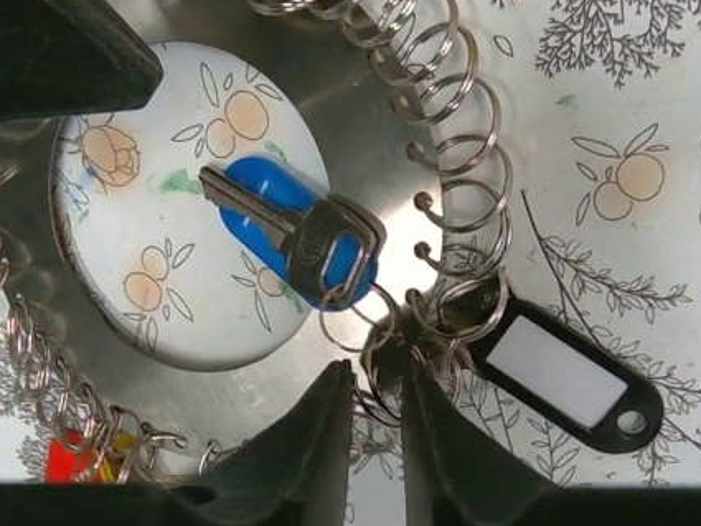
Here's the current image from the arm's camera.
Could you estimate how far the surface at (423, 230) is from the camera?
[A] 15 cm
[B] 10 cm
[C] 7 cm
Answer:
[A] 15 cm
Compare the depth of the surface at (558, 75) and the surface at (218, 78). Which is farther?
[A] the surface at (218, 78)
[B] the surface at (558, 75)
Answer:
[A] the surface at (218, 78)
So how far away from us is the surface at (611, 319) in this picture?
[A] 15 cm
[B] 31 cm
[C] 3 cm
[D] 7 cm
Answer:
[A] 15 cm
Depth reading at the surface at (647, 76)?
[A] 49 cm
[B] 32 cm
[C] 13 cm
[D] 20 cm
Answer:
[C] 13 cm
How much is the distance from the surface at (691, 292) to the surface at (558, 75)?
[A] 6 cm
[B] 3 cm
[C] 1 cm
[D] 2 cm
Answer:
[A] 6 cm
